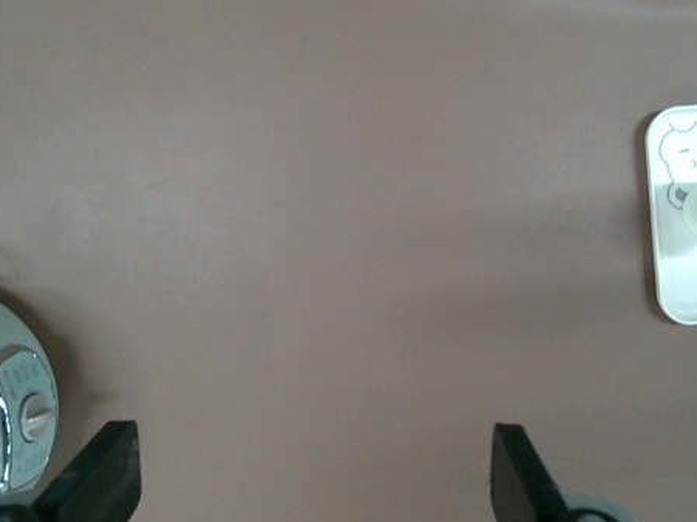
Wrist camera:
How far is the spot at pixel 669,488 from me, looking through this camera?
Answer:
Roughly 0.630 meters.
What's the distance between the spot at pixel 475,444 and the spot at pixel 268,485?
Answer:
approx 0.215 meters
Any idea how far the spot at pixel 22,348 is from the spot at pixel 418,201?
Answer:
approx 0.393 meters
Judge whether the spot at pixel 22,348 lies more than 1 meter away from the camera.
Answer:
no
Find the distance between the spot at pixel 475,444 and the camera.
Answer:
About 0.622 meters from the camera.
